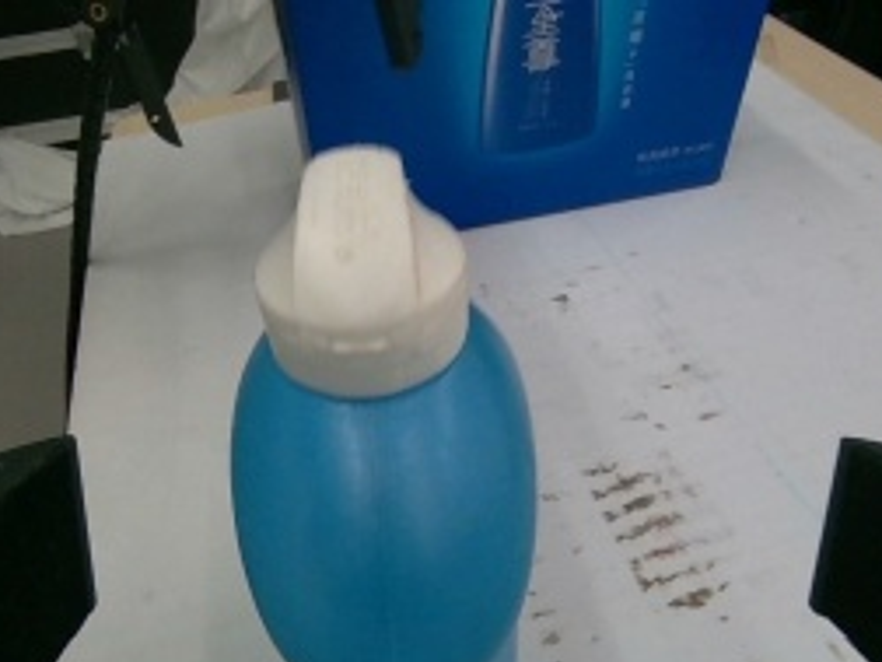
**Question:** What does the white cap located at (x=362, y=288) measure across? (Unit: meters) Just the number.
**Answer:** 0.031

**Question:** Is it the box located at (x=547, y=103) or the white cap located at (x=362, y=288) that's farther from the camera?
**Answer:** box

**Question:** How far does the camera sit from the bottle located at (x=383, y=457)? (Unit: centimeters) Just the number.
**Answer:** 11.2

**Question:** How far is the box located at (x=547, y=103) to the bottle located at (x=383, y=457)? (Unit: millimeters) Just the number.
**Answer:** 348

